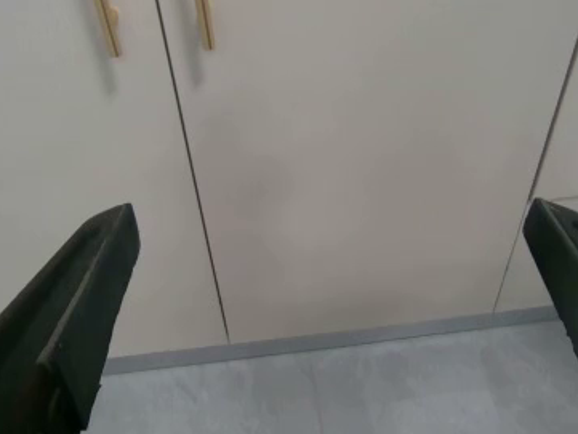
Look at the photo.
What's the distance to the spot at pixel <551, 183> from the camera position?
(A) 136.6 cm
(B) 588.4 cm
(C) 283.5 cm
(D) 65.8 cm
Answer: D
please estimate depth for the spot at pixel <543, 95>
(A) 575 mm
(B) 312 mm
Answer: A
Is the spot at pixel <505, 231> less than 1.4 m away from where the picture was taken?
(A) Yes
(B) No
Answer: A
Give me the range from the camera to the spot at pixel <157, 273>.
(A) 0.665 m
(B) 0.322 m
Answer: A
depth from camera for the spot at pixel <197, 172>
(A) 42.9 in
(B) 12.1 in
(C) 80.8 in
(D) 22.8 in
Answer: D
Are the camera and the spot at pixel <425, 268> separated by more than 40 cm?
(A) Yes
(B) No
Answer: A
